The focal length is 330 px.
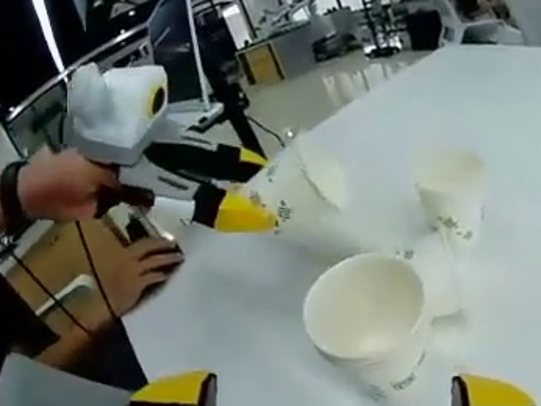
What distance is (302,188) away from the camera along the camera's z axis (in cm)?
24.6

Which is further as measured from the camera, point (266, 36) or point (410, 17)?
point (266, 36)

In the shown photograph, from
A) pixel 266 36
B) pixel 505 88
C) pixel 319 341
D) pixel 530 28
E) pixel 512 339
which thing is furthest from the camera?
pixel 266 36

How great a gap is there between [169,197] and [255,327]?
0.559ft

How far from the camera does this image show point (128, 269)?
1.509ft

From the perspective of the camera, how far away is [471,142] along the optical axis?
0.422 meters

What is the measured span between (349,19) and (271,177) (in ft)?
17.867

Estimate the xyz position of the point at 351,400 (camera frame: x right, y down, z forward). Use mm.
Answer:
(58, 157, 221)

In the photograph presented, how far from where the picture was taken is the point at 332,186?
25.6 cm

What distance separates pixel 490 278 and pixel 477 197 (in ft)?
0.253

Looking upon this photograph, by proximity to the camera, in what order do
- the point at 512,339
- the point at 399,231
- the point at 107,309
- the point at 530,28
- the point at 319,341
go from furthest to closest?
1. the point at 530,28
2. the point at 107,309
3. the point at 399,231
4. the point at 512,339
5. the point at 319,341

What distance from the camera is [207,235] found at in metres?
0.531

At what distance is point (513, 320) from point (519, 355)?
0.033m

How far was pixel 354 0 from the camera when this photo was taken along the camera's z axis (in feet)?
15.317

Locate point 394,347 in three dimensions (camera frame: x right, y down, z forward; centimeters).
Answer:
(6.1, 7.4, 14.7)

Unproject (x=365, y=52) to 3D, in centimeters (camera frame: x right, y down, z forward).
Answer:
(132.5, -228.4, 440.5)

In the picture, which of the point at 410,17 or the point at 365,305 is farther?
the point at 410,17

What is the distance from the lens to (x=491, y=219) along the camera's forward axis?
0.295m

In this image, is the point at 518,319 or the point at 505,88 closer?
the point at 518,319

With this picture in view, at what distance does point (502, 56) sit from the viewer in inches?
26.94

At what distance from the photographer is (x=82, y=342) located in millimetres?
417

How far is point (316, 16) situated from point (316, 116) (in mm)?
2641

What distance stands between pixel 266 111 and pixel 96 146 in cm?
358.8
